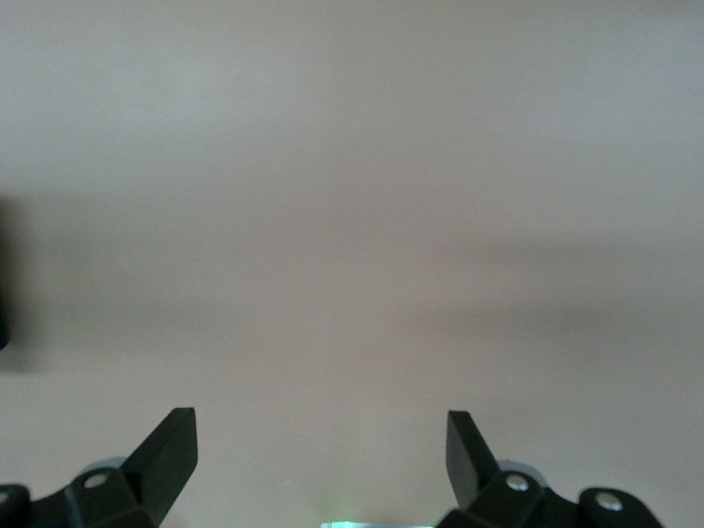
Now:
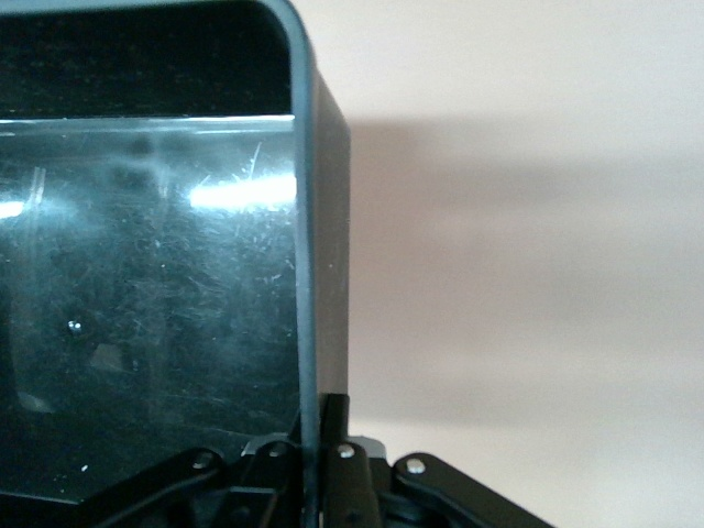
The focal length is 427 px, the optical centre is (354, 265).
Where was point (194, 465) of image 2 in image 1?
on the gripper
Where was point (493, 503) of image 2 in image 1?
on the gripper
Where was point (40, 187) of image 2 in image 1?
out of view
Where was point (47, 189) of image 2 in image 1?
out of view
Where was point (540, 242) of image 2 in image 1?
[280, 215]
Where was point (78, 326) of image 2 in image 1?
out of view
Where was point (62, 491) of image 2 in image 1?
out of view
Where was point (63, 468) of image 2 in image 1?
out of view
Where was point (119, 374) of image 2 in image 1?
out of view
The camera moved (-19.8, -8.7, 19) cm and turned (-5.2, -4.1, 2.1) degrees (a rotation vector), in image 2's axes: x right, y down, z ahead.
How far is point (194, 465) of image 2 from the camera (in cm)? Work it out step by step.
Same point in image 1: it moves with the camera, so can't triangulate
Depth ≈ 10.8 cm
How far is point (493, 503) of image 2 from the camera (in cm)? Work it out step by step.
Same point in image 1: it moves with the camera, so can't triangulate
Depth ≈ 9.6 cm
